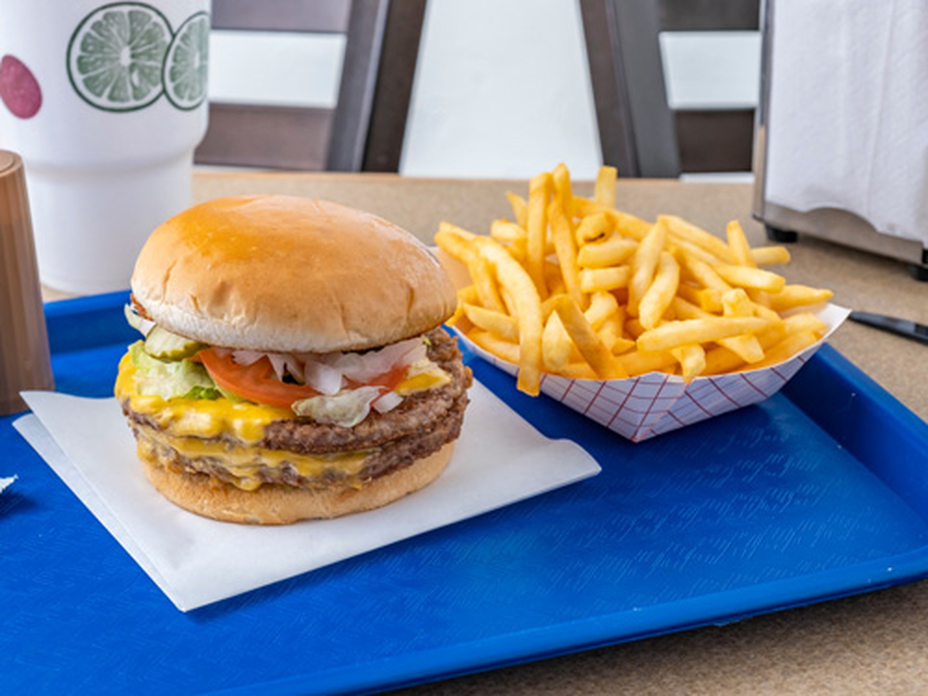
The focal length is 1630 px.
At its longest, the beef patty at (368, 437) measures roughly 110 millimetres.
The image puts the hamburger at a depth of 573 millimetres.
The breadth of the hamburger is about 116 millimetres.
